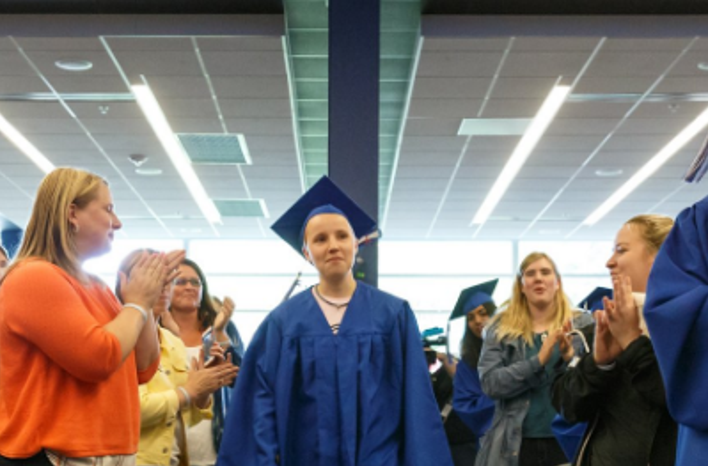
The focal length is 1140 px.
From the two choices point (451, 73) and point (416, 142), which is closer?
point (451, 73)

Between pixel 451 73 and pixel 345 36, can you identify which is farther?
pixel 451 73

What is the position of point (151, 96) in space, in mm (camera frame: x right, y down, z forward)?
(-1625, -1082, 9286)

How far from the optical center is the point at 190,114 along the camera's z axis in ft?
32.3

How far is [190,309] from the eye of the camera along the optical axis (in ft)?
16.3

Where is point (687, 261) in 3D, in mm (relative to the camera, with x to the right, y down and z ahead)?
(569, 51, 1973)

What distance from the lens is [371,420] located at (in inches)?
128

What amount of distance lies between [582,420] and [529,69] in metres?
5.51

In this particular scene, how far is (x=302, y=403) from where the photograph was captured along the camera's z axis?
3.34 m

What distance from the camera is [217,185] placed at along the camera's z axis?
42.2 feet

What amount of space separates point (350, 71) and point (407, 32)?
1.52m

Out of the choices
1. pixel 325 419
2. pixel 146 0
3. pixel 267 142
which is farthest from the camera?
pixel 267 142

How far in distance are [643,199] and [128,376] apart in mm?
11747

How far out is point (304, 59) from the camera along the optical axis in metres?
9.06

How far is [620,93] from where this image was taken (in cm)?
914

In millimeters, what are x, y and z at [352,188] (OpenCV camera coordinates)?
(-14, -270, 7249)

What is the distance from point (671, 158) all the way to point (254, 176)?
433 cm

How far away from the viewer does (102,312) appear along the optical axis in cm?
269

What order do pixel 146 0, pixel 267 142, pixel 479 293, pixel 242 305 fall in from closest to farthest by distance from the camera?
pixel 479 293 < pixel 146 0 < pixel 267 142 < pixel 242 305

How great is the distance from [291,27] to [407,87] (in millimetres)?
1668

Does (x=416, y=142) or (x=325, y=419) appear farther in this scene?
(x=416, y=142)

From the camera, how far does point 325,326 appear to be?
337cm

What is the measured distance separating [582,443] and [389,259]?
14521 millimetres
